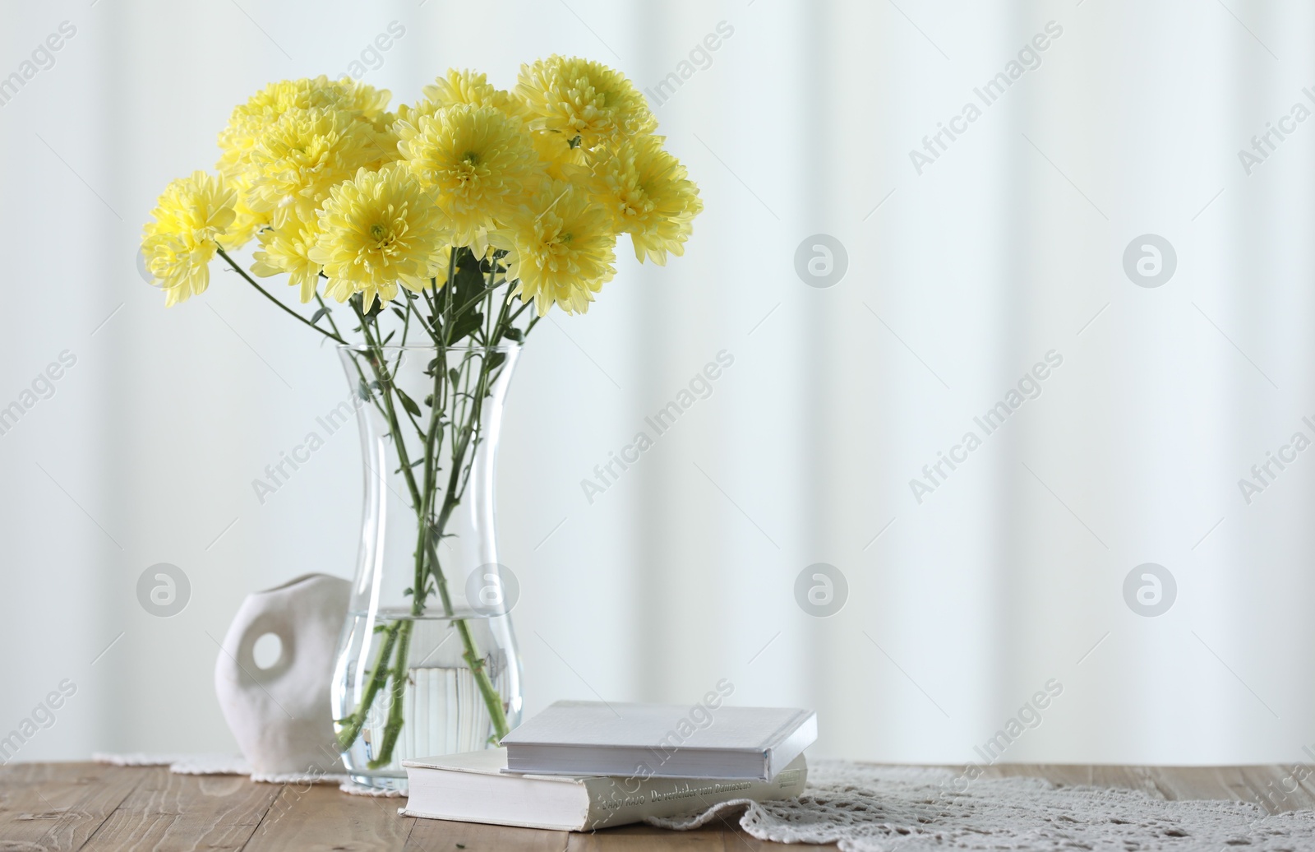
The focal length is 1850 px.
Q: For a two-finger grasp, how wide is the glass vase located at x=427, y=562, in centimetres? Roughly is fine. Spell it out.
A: nine centimetres
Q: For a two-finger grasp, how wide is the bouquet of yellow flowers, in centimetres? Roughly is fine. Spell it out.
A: twenty-eight centimetres
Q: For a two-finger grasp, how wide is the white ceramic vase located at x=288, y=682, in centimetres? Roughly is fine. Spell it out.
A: seven centimetres
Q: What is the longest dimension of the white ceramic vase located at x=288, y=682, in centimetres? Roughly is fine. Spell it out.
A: twelve centimetres
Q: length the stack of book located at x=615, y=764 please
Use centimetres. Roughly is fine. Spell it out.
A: twenty-two centimetres
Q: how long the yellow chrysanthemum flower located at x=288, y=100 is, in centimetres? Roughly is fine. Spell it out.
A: ten centimetres
